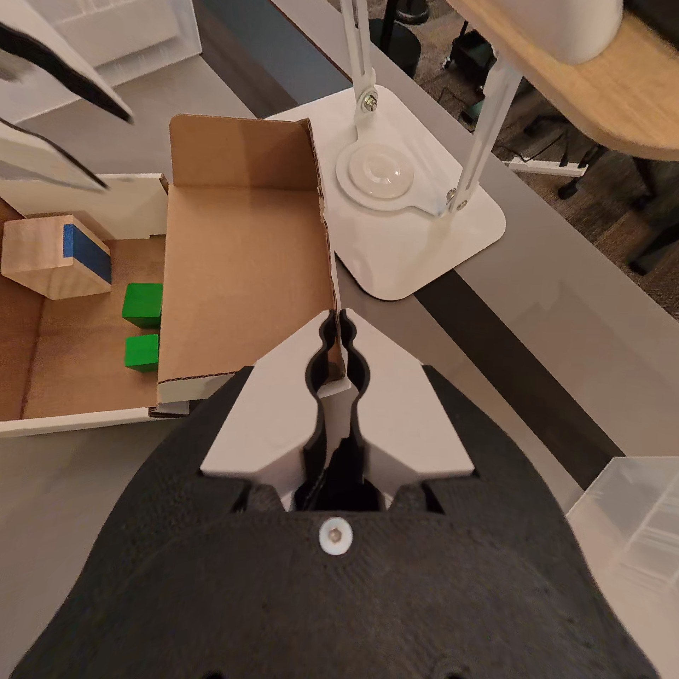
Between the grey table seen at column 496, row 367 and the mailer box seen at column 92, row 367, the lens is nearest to the mailer box.
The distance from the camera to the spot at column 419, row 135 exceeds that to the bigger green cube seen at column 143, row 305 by 104 mm.
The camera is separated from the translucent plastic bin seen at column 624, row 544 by 155 mm.
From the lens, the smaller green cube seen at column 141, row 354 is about 185 mm away.
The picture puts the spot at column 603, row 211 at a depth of 1338 mm.
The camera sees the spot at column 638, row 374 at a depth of 242 mm.
